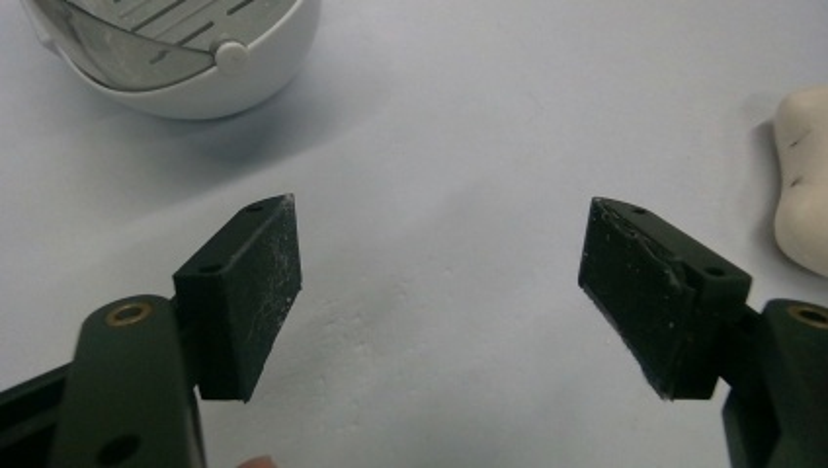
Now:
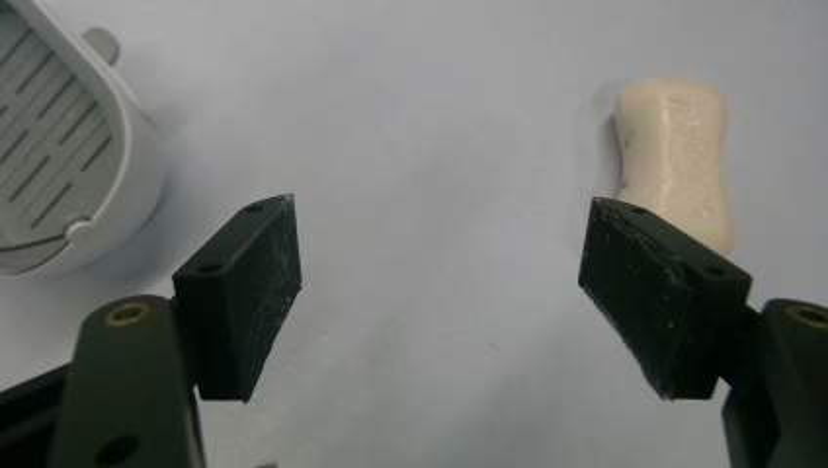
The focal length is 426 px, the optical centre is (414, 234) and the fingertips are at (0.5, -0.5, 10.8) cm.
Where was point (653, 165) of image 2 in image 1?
[824, 164]
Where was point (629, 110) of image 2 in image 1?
[802, 112]
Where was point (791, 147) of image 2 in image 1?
out of view
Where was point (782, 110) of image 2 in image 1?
out of view
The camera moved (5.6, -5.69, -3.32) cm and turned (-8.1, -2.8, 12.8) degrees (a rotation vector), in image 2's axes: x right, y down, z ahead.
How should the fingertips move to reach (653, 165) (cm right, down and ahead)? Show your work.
In image 1: (824, 164)
Lens distortion: small
Corrected for the turn = (824, 164) rotated by (8.1, 2.8, -12.8) degrees = (853, -7)
Disparity in x = 853 - 653 = 200 px
Pixels from centre = 853 - 414 = 439 px
Depth = (focal length * move right - pixels from centre * move ahead) / disparity = (426 * 5.6 - 439 * (-3.32)) / 200 = (2385.6 - (-1457.48)) / 200 = 3843.08 / 200 = 19.2 cm
Right of the camera ≈ 10.9 cm
Down from the camera ≈ -3.2 cm
Offset = (right, down, depth) - fingertips = (10.9, -3.2, 19.2) - (0.5, -0.5, 10.8) = (10.4, -2.7, 8.4) cm
Would the fingertips close on that exact spot? no
